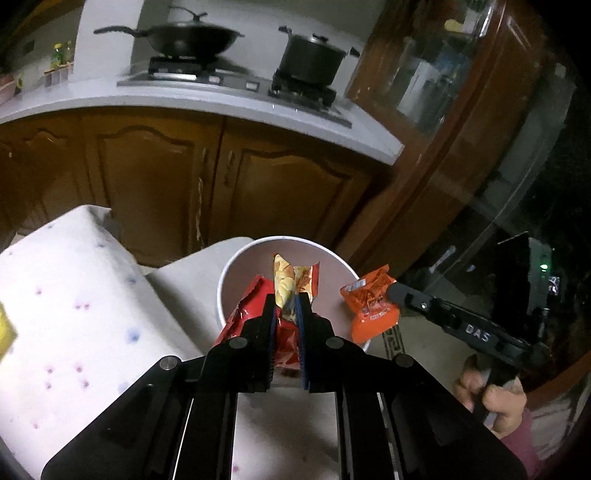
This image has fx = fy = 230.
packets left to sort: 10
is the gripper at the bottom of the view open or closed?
slightly open
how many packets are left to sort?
10 packets
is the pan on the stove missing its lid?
no
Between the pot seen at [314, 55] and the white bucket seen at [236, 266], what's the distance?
The distance separating the pot seen at [314, 55] and the white bucket seen at [236, 266] is roughly 27.4 inches.
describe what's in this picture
a kitchen with wooden cabinets and cookware on a stove, where a hand-held gripper holds an orange packet near a pale round bowl with shiny wrappers in it, next to a white spotted cloth.
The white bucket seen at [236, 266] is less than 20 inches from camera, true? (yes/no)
Yes.
